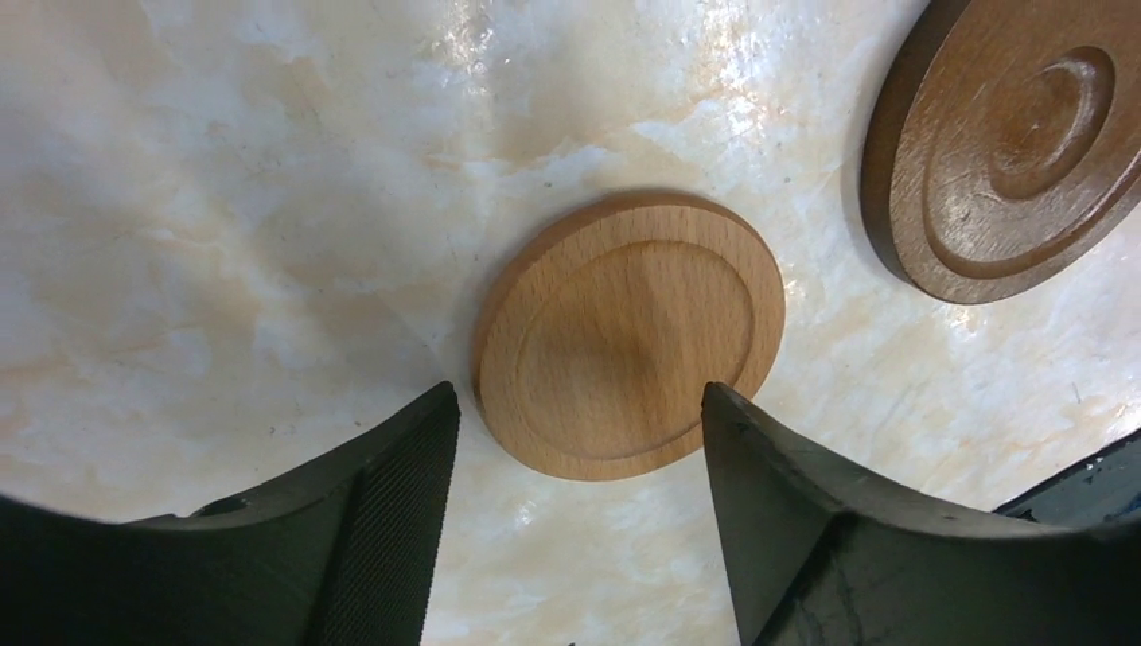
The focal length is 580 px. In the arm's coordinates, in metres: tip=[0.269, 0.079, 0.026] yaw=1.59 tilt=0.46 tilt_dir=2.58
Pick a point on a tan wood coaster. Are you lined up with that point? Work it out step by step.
Tan wood coaster: at (631, 312)
Where the gripper would land: (572, 382)
Gap right in the picture ≈ 0.016 m
Gap up in the picture ≈ 0.019 m
Picture right, in the arm's axes = (cos(yaw), sin(yaw)) = (cos(1.59), sin(1.59)) = (-0.019, 1.000)
Picture up, in the arm's axes = (-sin(yaw), cos(yaw)) = (-1.000, -0.019)
Move = gap right × picture right + gap up × picture up = 0.016 × (-0.019, 1.000) + 0.019 × (-1.000, -0.019) = (-0.019, 0.016) m
New position = tip + move = (0.269, 0.079) + (-0.019, 0.016) = (0.250, 0.095) m
Distance to move = √((-0.019)² + 0.016²) = 0.025 m
Lined up (within 0.02 m)? 0.025 ≥ 0.02, so no
